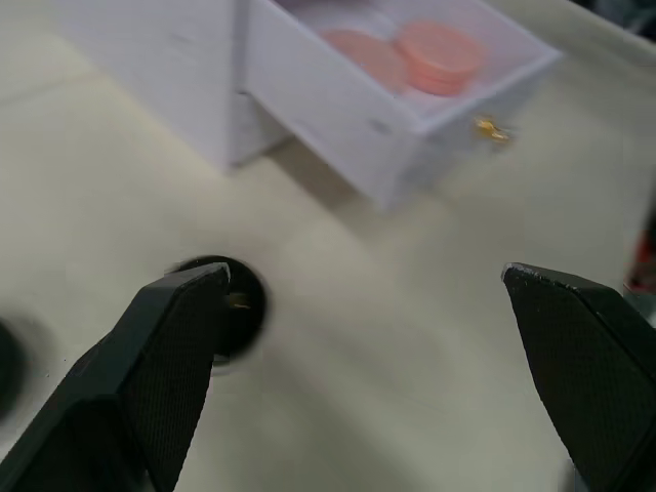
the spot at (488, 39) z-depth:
24.7 centimetres
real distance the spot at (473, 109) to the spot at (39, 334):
21.9 centimetres
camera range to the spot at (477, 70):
24.2 centimetres
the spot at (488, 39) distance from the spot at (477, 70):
2.4 centimetres
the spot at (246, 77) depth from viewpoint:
20.0 centimetres
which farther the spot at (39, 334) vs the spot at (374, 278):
The spot at (374, 278)
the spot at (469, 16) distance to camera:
24.8 centimetres
